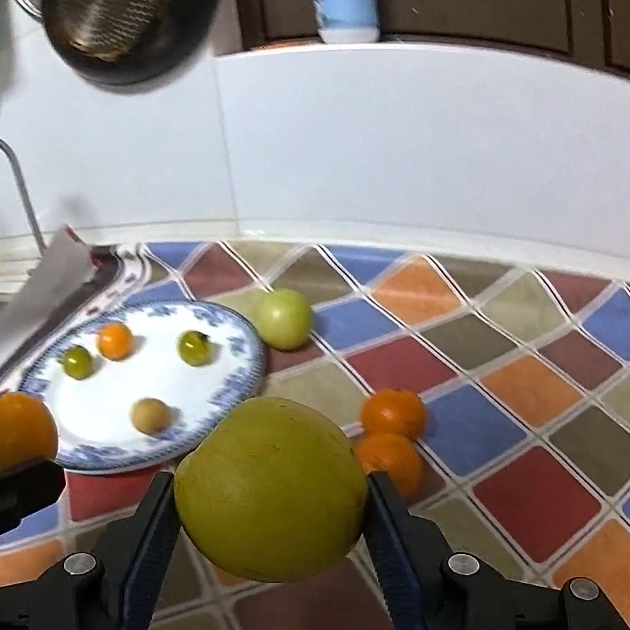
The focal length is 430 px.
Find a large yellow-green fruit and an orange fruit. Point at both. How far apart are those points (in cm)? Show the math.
Large yellow-green fruit: pixel (270, 496), depth: about 9.7 cm
Orange fruit: pixel (16, 430), depth: about 13.6 cm
Offset in the image plane: about 9.1 cm
Depth offset = 13.6 - 9.7 = 3.9 cm
Distance = sqrt(offset in the image plane^2 + depth offset^2) = sqrt(9.1^2 + 3.9^2) = 9.9 cm
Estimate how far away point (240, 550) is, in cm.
9.9
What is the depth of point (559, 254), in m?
0.360
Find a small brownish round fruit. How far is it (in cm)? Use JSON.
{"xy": [149, 414], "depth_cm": 28.9}
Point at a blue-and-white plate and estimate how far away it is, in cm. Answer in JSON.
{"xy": [90, 411], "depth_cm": 32.5}
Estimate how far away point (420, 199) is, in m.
0.387
